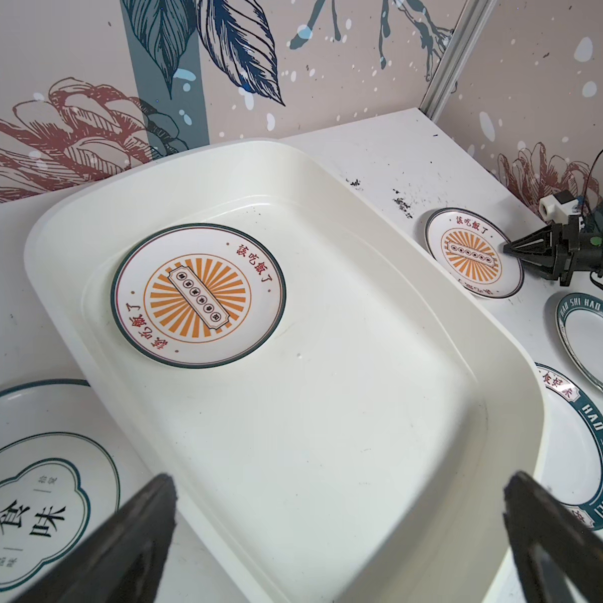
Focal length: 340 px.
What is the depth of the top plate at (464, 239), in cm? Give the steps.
Real size ≈ 18.6 cm
Edge pixels: (434, 212), (516, 292)
Size in the image = √((516 - 434)² + (292 - 212)²) = 115 px
Depth = focal length × real size / size in the image = 340 × 18.6 / 115 = 55.0 cm
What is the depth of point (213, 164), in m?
0.410
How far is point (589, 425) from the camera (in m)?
0.444
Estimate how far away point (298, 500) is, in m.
0.312
